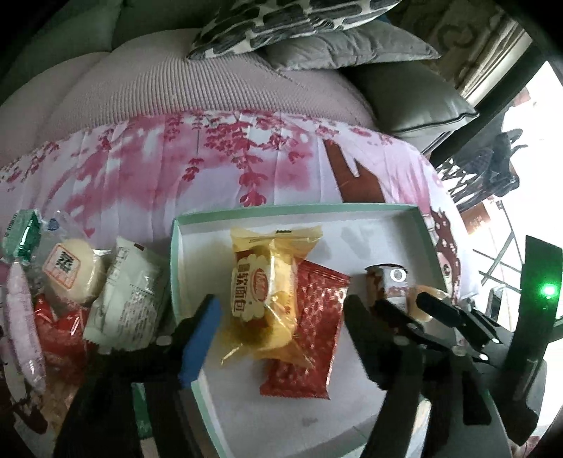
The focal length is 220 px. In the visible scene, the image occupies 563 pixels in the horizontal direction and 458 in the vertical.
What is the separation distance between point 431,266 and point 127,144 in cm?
41.6

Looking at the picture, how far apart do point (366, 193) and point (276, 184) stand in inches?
4.92

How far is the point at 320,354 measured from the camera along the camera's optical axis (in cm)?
16.1

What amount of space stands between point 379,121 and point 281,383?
0.494 meters

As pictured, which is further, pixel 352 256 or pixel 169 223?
pixel 352 256

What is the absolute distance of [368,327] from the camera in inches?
3.44

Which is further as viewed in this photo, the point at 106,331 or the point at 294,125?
the point at 294,125

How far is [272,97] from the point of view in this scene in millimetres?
291

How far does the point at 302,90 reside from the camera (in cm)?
32.0

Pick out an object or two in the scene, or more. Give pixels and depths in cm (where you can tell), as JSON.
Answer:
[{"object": "white packet", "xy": [127, 299], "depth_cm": 12.2}, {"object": "red foil packet", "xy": [310, 335], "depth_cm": 16.6}, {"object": "round white bun", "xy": [76, 275]}, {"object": "pink packet", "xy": [21, 324]}, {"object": "brown-and-white biscuit packet", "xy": [387, 282], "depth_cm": 19.1}, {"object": "yellow bread packet", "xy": [267, 292], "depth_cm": 12.6}]

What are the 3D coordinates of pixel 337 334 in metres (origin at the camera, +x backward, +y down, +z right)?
(-0.174, 0.081, 0.051)

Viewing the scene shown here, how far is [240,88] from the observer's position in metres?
0.277

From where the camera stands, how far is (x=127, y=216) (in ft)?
0.544

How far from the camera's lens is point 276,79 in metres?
0.307

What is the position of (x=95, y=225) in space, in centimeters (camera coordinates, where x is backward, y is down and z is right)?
(-15.2, -1.7, -17.9)

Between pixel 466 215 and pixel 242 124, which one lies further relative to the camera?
pixel 466 215

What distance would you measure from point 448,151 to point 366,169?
816mm

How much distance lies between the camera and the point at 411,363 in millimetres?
62
